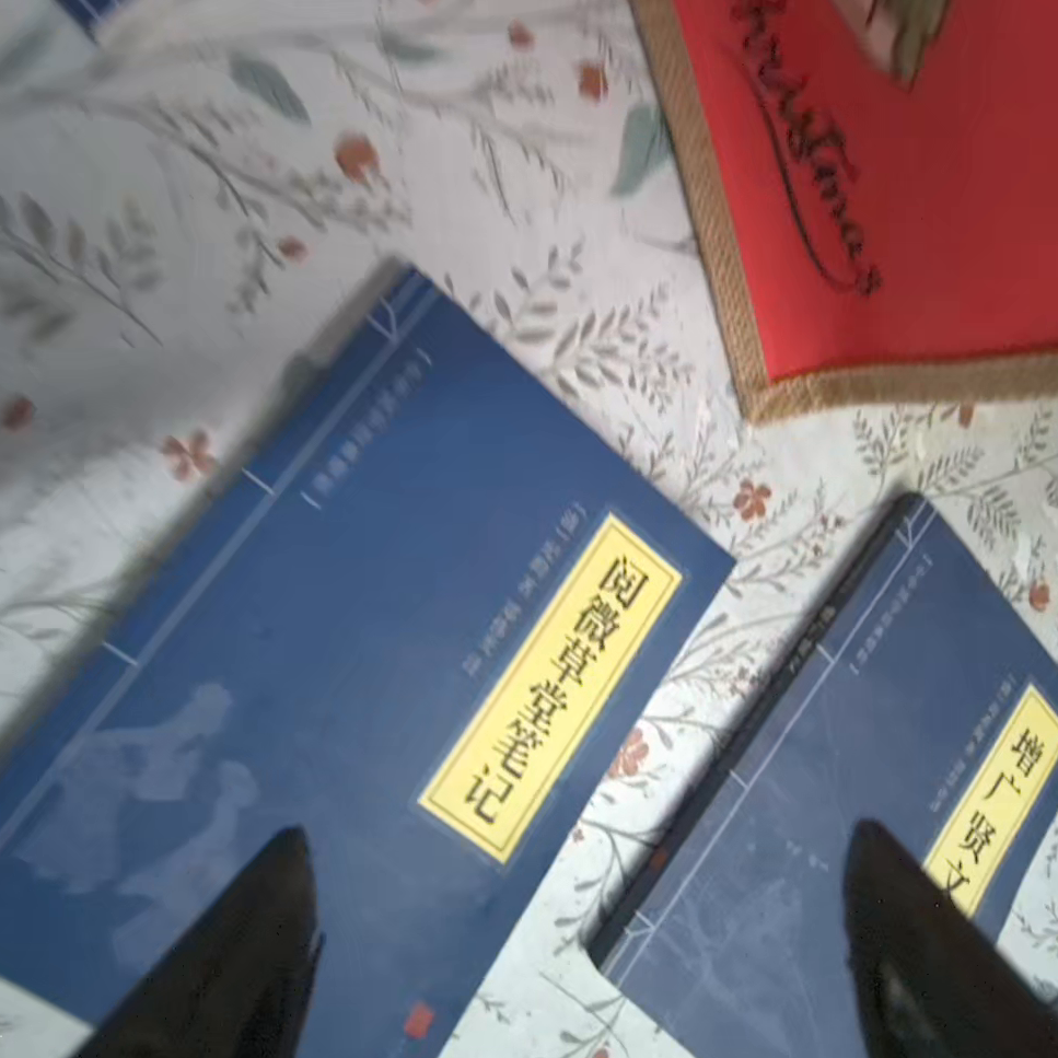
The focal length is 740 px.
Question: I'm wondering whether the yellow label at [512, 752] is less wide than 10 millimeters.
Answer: No.

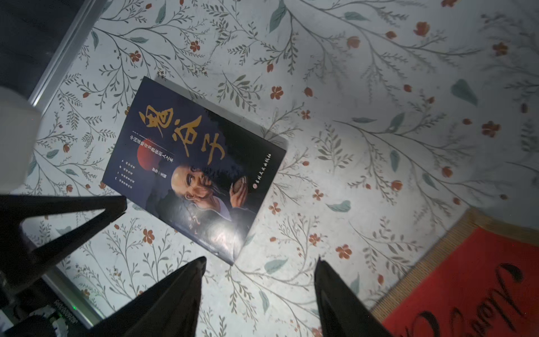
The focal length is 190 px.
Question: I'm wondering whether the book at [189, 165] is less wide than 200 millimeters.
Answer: Yes.

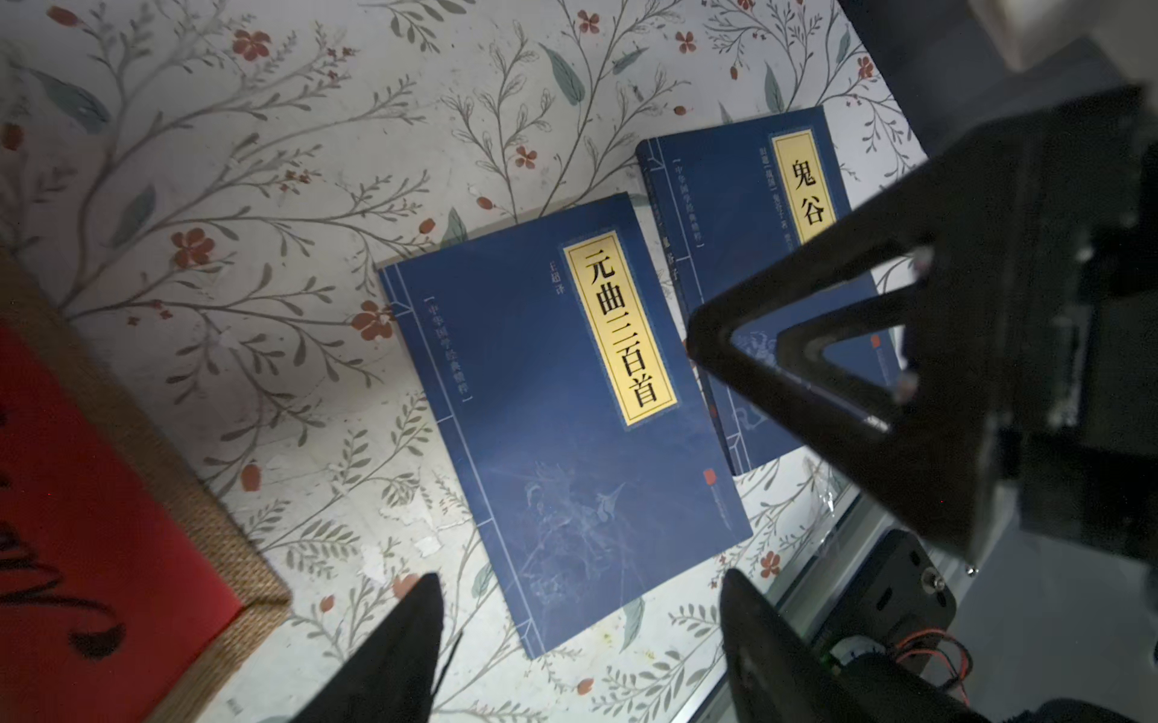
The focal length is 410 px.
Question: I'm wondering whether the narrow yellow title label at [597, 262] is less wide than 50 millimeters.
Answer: Yes.

